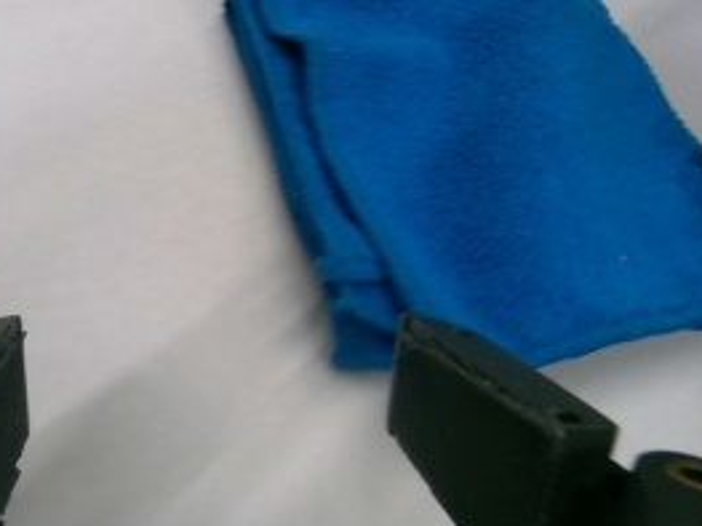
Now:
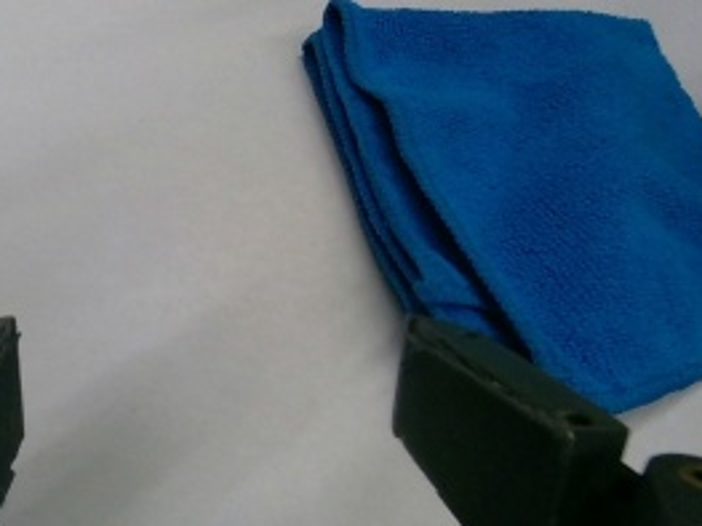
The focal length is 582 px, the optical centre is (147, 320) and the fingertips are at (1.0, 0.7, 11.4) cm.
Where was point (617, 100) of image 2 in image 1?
[556, 31]
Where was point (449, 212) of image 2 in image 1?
[349, 174]
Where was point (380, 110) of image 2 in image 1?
[301, 67]
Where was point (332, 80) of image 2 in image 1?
[250, 37]
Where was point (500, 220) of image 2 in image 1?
[419, 177]
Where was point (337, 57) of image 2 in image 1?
[253, 10]
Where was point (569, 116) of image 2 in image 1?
[503, 55]
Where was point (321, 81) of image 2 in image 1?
[241, 39]
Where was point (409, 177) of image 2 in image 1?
[318, 137]
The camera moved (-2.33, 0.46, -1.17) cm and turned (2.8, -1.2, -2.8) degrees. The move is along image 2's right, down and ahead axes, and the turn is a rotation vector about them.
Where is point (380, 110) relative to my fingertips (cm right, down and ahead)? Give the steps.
In image 1: (301, 67)
Lens distortion: small
Without the rotation = (301, 67) rotated by (-2.8, 1.2, 2.8) degrees = (322, 107)
Disparity in x = 322 - 380 = -58 px
Pixels from centre = 322 - 147 = 175 px
Depth = (focal length * move right - pixels from centre * move ahead) / disparity = (582 * (-2.33) - 175 * (-1.17)) / (-58) = (-1356.06 - (-204.75)) / (-58) = -1151.31 / (-58) = 19.9 cm
Right of the camera = (x - centre x) * depth / focal length = (380 - 147) * 19.9 / 582 = 8.0 cm
Down from the camera = (y - centre y) * depth / focal length = (110 - 320) * 19.9 / 582 = -7.2 cm
Offset = (right, down, depth) - fingertips = (8.0, -7.2, 19.9) - (1.0, 0.7, 11.4) = (7.0, -7.9, 8.5) cm
Between the fingers? no
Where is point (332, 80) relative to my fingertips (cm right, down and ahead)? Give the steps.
In image 1: (250, 37)
Lens distortion: small
Without the rotation = (250, 37) rotated by (-2.8, 1.2, 2.8) degrees = (273, 76)
Disparity in x = 273 - 332 = -59 px
Pixels from centre = 273 - 147 = 126 px
Depth = (focal length * move right - pixels from centre * move ahead) / disparity = (582 * (-2.33) - 126 * (-1.17)) / (-59) = (-1356.06 - (-147.42)) / (-59) = -1208.64 / (-59) = 20.5 cm
Right of the camera = (x - centre x) * depth / focal length = (332 - 147) * 20.5 / 582 = 6.5 cm
Down from the camera = (y - centre y) * depth / focal length = (80 - 320) * 20.5 / 582 = -8.5 cm
Offset = (right, down, depth) - fingertips = (6.5, -8.5, 20.5) - (1.0, 0.7, 11.4) = (5.5, -9.2, 9.1) cm
Between the fingers? no
